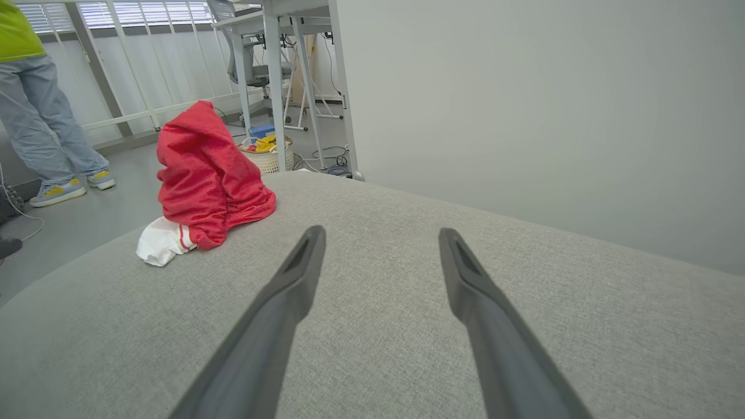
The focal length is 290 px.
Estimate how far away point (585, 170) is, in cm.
46.4
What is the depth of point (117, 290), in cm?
30.5
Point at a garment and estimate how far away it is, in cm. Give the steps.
Pixel: (204, 175)
Edges: (157, 145), (219, 245)
Apparent size = √((219 − 157)² + (245 − 145)²) = 118 px
Real size ≈ 15.0 cm
Depth = focal length × real size / apparent size = 290 × 15.0 / 118 = 36.9 cm
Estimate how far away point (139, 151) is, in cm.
279.1
